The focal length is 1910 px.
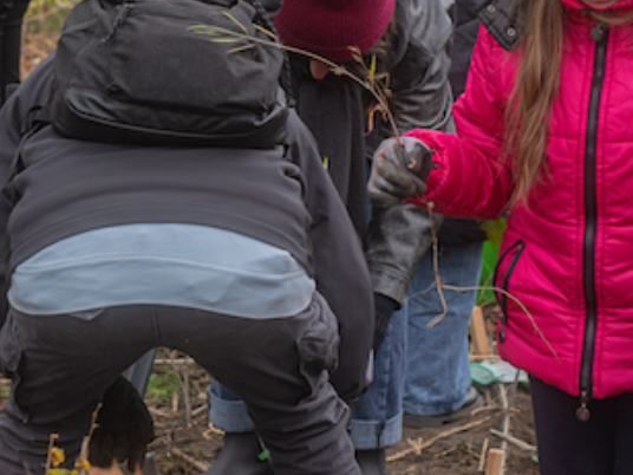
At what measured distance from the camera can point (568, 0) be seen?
2.98m

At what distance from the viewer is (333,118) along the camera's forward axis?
3.83m

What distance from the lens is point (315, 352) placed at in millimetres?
3018

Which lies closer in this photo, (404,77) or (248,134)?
(248,134)

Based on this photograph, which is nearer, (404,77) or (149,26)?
(149,26)

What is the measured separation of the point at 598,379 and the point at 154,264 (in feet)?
2.35

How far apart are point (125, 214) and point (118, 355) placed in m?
0.23

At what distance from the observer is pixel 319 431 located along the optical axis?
316cm

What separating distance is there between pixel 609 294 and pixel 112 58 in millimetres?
863

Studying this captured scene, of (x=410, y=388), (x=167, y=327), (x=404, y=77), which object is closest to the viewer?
(x=167, y=327)

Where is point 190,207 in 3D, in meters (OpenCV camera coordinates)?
(-0.19, -0.05, 2.96)

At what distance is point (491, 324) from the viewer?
5.52 meters

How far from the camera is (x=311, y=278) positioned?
308cm

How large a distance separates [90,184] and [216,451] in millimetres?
1744

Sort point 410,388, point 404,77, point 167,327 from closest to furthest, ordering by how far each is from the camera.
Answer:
point 167,327 → point 404,77 → point 410,388

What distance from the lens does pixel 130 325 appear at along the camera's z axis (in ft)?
9.62

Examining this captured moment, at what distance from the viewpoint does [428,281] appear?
15.0 feet

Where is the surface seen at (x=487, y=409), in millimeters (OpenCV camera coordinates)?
(439, 442, 4944)

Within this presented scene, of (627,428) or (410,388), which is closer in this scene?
(627,428)

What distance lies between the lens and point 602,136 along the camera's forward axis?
296cm

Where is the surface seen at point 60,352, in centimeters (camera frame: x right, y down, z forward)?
(-40, 18, 298)

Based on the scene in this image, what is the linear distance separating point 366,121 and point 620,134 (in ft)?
3.35

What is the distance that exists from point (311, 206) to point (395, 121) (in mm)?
739
